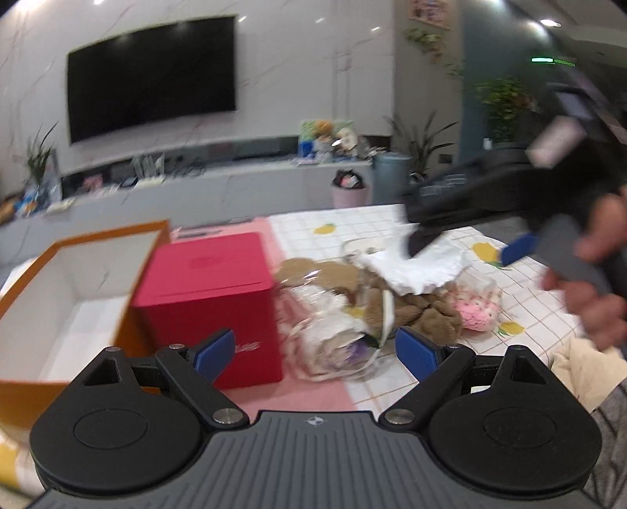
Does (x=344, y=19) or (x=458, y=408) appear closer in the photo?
(x=458, y=408)

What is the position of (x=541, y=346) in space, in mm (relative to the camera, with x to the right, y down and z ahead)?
(305, 116, 299)

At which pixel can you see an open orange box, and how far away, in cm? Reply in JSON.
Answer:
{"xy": [78, 273], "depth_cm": 35.6}

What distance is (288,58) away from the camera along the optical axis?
161.8cm

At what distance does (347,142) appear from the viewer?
6.370ft

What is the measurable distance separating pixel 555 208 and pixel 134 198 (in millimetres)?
1890

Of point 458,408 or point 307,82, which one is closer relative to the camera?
point 458,408

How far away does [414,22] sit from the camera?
168.3cm

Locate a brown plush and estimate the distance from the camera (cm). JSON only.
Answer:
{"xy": [427, 313], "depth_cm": 30.7}

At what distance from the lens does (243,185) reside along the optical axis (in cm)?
171.0

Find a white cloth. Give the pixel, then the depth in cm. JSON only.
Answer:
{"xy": [415, 269], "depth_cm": 35.0}

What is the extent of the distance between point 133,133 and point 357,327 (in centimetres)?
197.8

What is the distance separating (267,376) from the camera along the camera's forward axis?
277 mm

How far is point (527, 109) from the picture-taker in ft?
6.78

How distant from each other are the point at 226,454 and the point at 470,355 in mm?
83

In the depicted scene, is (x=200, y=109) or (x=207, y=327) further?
(x=200, y=109)

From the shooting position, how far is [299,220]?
2.184 ft

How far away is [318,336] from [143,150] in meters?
1.94

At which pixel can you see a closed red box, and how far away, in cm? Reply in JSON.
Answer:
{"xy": [212, 298], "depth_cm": 21.7}

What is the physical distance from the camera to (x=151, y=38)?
3.898ft

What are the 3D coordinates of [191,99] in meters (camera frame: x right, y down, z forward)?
(-0.766, -0.998, 1.493)
